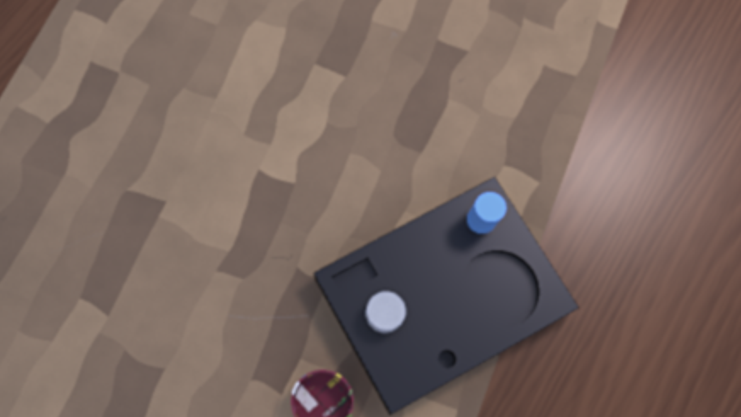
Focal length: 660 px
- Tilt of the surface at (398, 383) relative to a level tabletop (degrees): 0 deg
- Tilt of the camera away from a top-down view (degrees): 19 deg
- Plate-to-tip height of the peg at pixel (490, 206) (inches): 0.9 inches
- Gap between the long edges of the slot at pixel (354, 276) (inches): 0.5 inches
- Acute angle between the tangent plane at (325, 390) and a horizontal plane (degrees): 0 deg
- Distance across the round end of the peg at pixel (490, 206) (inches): 0.6 inches
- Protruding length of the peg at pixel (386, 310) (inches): 0.4 inches
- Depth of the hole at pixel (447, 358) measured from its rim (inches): 0.3 inches
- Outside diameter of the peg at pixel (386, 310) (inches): 0.8 inches
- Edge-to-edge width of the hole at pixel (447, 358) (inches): 0.4 inches
